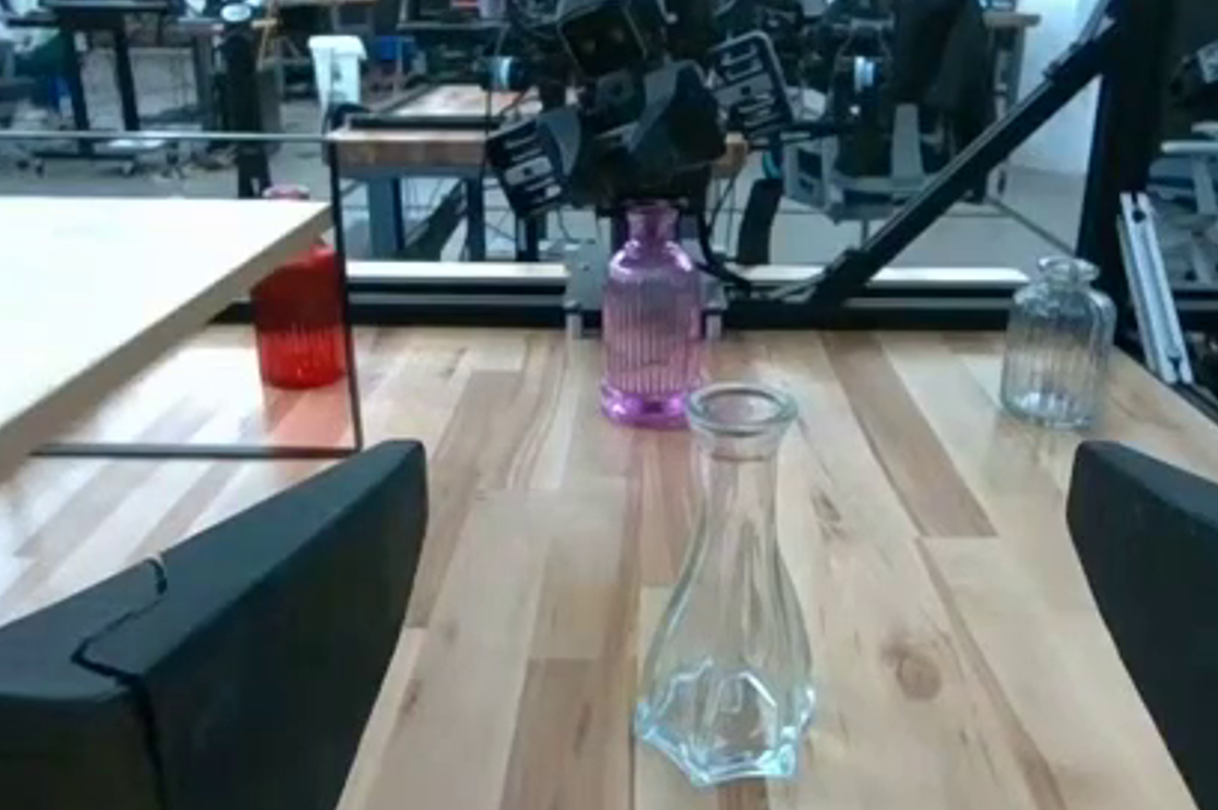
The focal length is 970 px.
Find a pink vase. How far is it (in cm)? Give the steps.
Location: (650, 296)
Edges: (652, 203), (652, 424)
Size in pixels = 424 - 203 = 221 px
Physical size ~ 13.4 cm
Distance from the camera = focal length * physical size / size in pixels = 970 * 13.4 / 221 = 58.8 cm
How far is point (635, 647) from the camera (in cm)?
39.1
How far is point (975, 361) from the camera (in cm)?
70.2
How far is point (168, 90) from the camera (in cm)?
428.3
